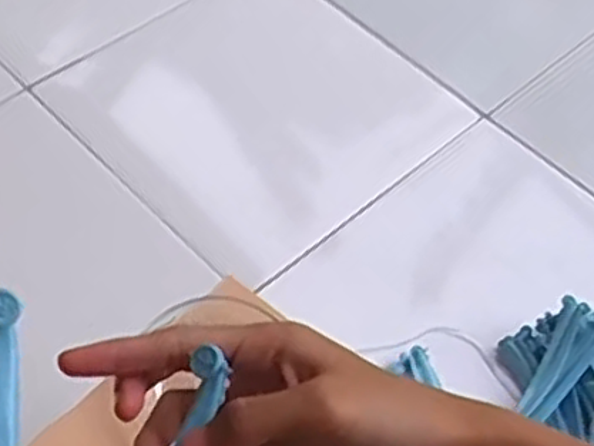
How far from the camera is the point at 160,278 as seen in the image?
938 millimetres

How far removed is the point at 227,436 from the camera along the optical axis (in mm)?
305

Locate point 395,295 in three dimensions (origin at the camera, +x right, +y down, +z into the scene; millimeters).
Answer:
(150, 111, 1332)

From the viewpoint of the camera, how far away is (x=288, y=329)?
0.326 meters

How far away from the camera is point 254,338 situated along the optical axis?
327 mm

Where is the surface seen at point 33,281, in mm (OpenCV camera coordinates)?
(-284, 63, 949)

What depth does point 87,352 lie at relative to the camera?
321 millimetres

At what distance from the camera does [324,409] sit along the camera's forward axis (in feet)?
0.983

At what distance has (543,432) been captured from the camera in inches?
12.94

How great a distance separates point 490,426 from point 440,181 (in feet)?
2.812

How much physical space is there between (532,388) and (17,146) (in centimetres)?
58.7

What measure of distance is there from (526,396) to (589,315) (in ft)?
0.323

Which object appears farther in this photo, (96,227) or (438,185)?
(438,185)

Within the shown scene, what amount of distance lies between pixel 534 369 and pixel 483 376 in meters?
0.052

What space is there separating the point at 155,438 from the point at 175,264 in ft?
2.001

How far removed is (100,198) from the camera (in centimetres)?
94.5

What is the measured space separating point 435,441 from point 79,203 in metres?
0.700

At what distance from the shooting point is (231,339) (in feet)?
1.074

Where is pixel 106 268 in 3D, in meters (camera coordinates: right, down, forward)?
(-0.205, 0.049, 0.946)
